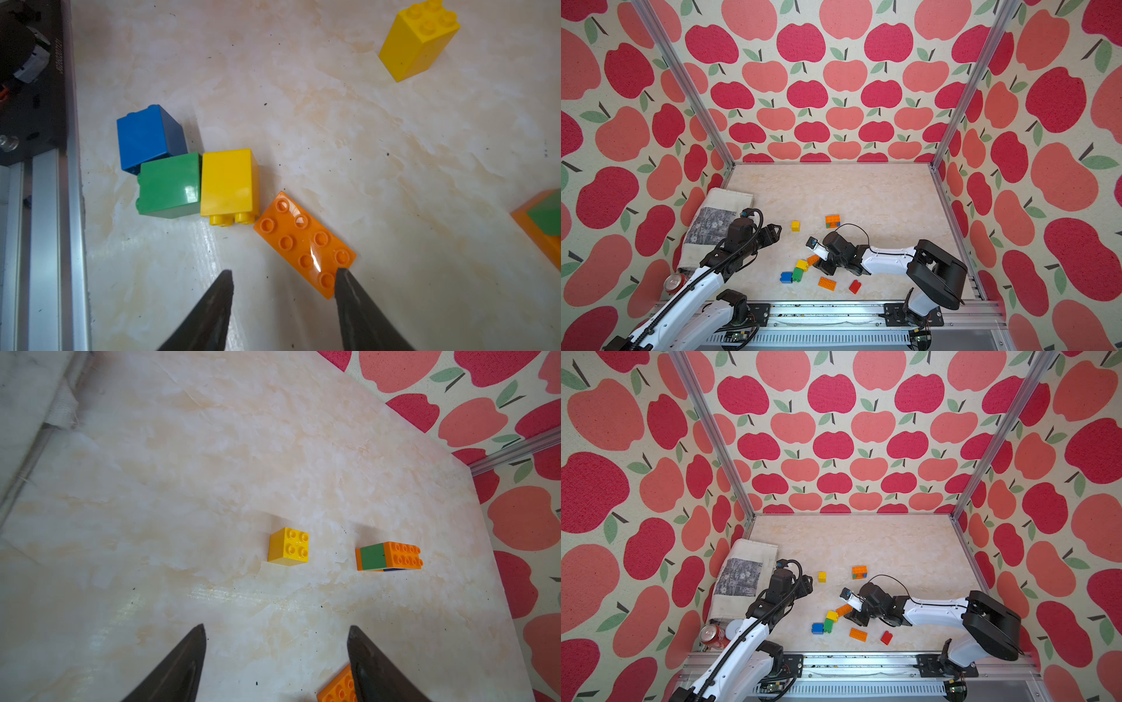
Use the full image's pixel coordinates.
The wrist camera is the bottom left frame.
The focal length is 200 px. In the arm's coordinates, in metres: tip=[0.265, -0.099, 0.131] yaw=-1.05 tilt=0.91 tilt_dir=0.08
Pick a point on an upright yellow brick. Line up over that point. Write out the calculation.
Upright yellow brick: pixel (288, 547)
Going straight down, the gripper lands at: (219, 614)
Offset right in the picture ~ 0.056 m
Offset up in the picture ~ 0.061 m
Picture right, in the arm's axes = (cos(yaw), sin(yaw)) = (cos(-1.05), sin(-1.05)) = (0.498, -0.867)
Picture up, in the arm's axes = (-sin(yaw), cos(yaw)) = (0.867, 0.498)
Move = offset right * picture right + offset up * picture up = 0.056 * (0.498, -0.867) + 0.061 * (0.867, 0.498) = (0.081, -0.018) m
Target = tip + move = (0.265, -0.099) + (0.081, -0.018) = (0.346, -0.117) m
Length of the move = sqrt(0.081**2 + (-0.018)**2) = 0.083 m
Lined up before the move (within 0.02 m)? 0.083 >= 0.02, so no
